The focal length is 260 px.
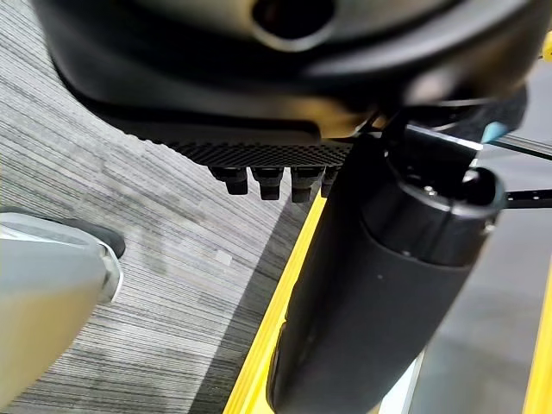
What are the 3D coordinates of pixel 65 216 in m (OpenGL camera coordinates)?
(-0.408, 0.004, -0.479)

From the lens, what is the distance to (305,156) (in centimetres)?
9.1

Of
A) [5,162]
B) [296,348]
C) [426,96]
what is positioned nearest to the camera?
[426,96]

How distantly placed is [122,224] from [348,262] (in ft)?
1.905

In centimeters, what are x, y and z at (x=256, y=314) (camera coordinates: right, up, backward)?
(-9.0, -27.3, -74.2)

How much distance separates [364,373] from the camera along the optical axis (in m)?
0.094

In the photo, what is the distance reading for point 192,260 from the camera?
2.039ft

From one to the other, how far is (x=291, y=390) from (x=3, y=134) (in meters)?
0.610

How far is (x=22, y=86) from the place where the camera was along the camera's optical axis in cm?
43.7

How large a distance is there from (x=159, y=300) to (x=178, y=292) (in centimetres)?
4.3

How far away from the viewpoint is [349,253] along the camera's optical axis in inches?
2.75

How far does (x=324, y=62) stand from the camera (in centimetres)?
4.9

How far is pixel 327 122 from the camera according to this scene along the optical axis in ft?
0.204

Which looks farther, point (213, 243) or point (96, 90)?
point (213, 243)

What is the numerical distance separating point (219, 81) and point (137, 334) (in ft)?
2.147

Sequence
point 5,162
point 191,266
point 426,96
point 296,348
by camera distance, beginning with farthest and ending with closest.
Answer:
point 191,266 > point 5,162 > point 296,348 > point 426,96

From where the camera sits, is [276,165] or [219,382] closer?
[276,165]

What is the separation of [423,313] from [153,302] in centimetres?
62.2

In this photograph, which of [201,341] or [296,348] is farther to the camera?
[201,341]

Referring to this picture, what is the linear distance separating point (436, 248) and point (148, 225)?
1.971 ft

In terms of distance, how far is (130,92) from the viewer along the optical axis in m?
0.055

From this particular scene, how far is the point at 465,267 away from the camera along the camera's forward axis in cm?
6.3

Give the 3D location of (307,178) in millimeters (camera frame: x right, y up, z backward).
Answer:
(11, 22, -149)
